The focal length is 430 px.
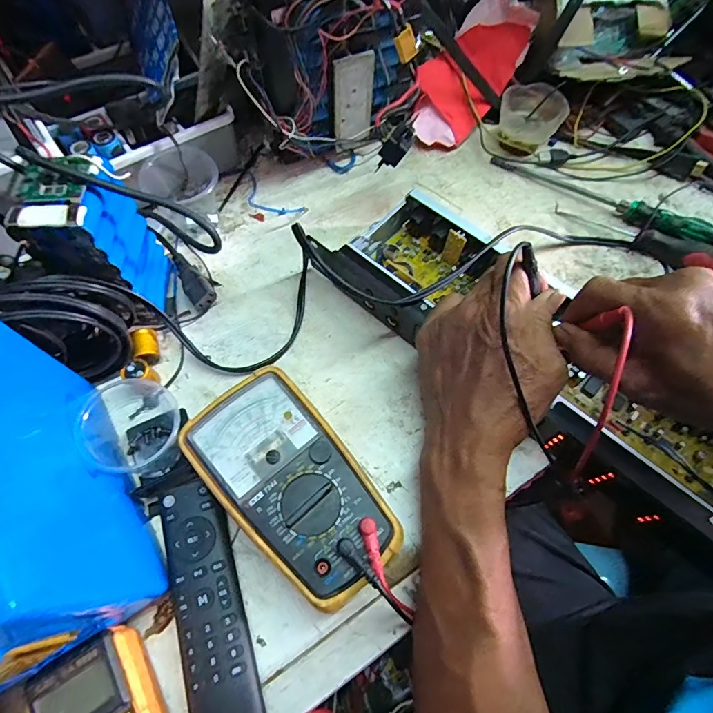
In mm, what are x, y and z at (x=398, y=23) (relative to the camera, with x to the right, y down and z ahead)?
(33, -268, 356)

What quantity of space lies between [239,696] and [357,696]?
480 mm

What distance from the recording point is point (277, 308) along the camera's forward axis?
0.41 metres

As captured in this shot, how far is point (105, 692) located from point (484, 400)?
28.8 cm

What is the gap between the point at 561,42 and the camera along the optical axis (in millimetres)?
464

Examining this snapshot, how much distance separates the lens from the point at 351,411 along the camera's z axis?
1.184 ft

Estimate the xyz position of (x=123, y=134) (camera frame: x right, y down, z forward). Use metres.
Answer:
(-0.217, -0.205, 0.403)

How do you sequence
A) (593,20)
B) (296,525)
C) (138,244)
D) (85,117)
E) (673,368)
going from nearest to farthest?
(673,368), (296,525), (138,244), (85,117), (593,20)

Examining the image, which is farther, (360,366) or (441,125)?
(441,125)

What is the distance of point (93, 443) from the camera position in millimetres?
305

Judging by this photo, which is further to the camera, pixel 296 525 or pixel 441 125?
pixel 441 125

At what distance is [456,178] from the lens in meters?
0.47

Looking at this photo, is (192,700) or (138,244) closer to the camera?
(192,700)

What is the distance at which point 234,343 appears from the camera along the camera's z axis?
38.7 cm

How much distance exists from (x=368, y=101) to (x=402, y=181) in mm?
83

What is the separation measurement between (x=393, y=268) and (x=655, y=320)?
0.20 meters

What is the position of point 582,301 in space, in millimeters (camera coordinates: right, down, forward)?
(146, -35, 285)

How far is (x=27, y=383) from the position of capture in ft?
0.84

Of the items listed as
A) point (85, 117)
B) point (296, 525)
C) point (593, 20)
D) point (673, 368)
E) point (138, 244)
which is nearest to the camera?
point (673, 368)

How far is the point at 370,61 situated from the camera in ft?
1.31

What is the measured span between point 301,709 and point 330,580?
8.2cm

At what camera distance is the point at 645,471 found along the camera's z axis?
299 millimetres

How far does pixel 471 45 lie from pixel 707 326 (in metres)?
0.42
